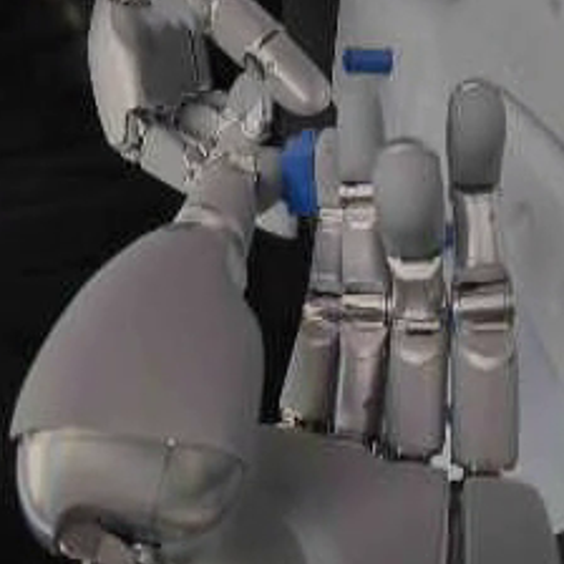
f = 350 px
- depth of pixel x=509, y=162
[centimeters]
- Approximately 14.6cm.
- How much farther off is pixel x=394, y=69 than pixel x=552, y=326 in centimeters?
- Approximately 10.1cm.
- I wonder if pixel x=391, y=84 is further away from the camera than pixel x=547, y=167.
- Yep.
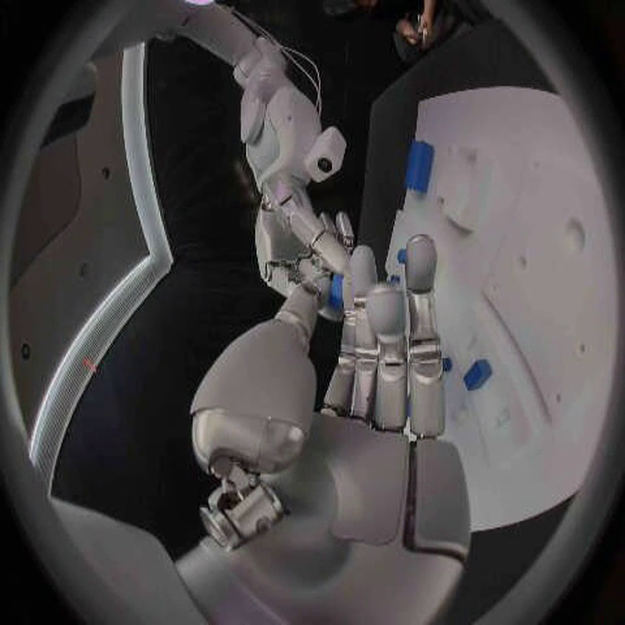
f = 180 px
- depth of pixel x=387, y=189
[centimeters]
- Approximately 39.5cm.
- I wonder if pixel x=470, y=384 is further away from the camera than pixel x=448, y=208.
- Nope.
